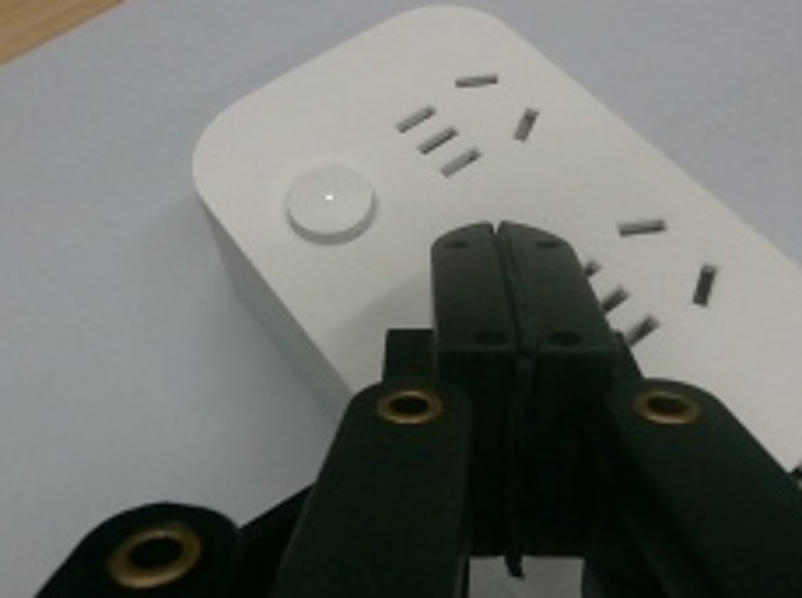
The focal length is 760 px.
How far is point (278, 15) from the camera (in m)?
0.194
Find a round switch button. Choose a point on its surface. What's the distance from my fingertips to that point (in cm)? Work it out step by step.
Where the fingertips would meet: pixel (509, 339), depth ≈ 11.2 cm
Round switch button: pixel (330, 204), depth ≈ 12.6 cm
Ahead = object depth − fingertip depth = 12.6 − 11.2 = 1.4 cm
Right of the fingertips ≈ -2.8 cm
Down from the fingertips ≈ -2.2 cm
Straight-line distance = √(ahead² + right² + down²) = √(1.4² + (-2.8)² + (-2.2)²) = 3.8 cm
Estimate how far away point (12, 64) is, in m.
0.187
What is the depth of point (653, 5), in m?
0.193
